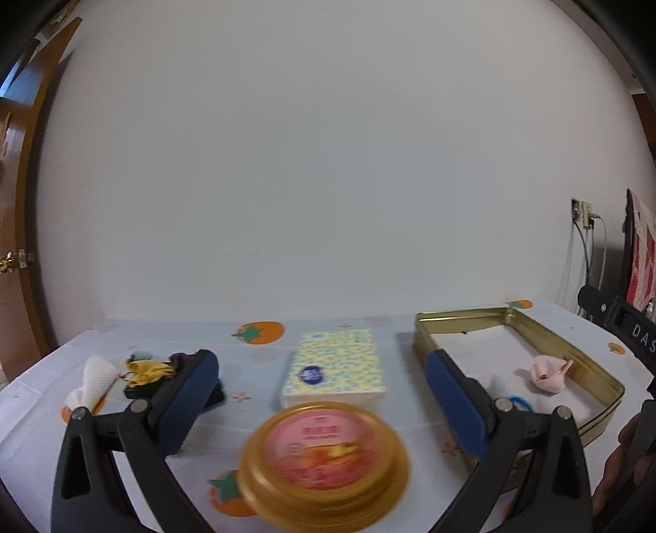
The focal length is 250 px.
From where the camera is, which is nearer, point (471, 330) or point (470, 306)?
point (471, 330)

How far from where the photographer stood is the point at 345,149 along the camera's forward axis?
0.411 metres

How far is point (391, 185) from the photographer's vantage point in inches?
16.94

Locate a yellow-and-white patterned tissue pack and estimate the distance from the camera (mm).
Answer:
(336, 369), 227 mm

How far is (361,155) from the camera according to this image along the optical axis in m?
0.415

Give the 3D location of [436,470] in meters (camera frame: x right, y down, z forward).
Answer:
(0.094, 0.155, 0.144)

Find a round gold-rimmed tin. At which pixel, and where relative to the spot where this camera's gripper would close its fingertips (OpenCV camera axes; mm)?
[323,461], offset (2, 75, -8)

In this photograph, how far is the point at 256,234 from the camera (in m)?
0.448

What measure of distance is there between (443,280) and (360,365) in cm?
34.2

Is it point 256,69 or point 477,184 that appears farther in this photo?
point 477,184

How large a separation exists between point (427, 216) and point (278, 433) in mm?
445

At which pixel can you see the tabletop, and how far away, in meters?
(254, 414), 0.230 meters

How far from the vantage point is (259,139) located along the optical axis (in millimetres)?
402

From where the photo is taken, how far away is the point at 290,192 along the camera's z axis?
1.410 feet

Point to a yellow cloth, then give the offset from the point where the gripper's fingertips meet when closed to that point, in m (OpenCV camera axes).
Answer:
(148, 369), offset (-0.211, 0.075, 0.109)

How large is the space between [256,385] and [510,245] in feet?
1.959

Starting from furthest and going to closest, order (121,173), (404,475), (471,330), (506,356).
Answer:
(121,173), (471,330), (506,356), (404,475)

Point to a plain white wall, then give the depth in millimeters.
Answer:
[308,163], 417 millimeters

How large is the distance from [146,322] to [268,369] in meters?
0.369

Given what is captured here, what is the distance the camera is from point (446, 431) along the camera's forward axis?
0.184 m

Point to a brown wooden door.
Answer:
(16,204)

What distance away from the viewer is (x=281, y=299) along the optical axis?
0.480m

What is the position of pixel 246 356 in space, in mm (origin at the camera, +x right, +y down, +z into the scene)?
(-111, 116, 351)
